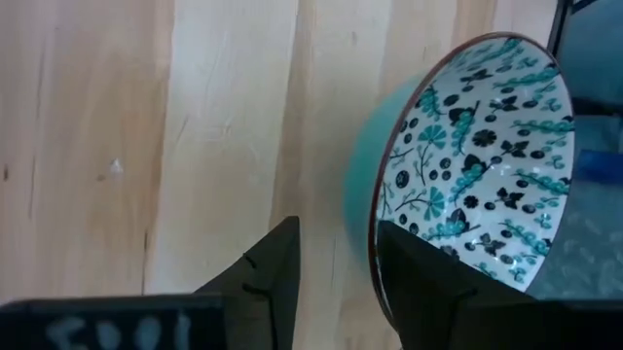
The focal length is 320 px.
- Guess how far pixel [371, 230] is from the lens.
- Approximately 97 millimetres.
- Quick one: depth of pixel [311, 162]?
- Close to 146 millimetres.
- What distance separates pixel [463, 282] from the camera?
- I'd say 65 millimetres.
